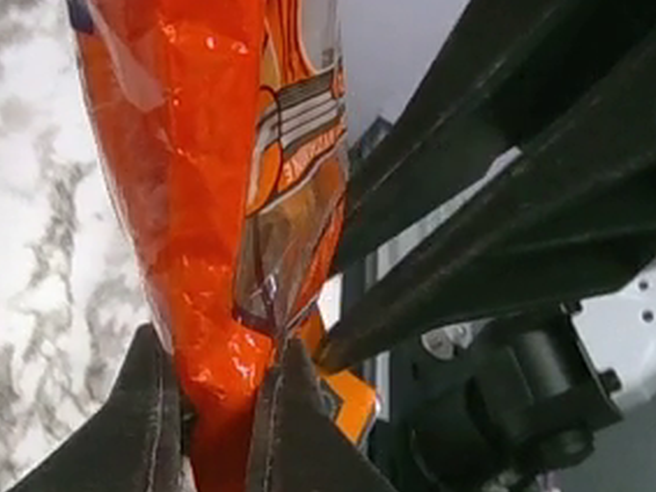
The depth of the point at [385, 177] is 18 cm.
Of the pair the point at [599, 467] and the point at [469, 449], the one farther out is the point at [599, 467].
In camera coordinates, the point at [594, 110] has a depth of 16 cm.
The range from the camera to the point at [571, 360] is 51 cm.
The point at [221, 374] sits 11 cm from the camera.
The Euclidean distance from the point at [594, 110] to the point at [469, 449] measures 43 cm.
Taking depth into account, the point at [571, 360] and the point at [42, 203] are 32 cm apart.
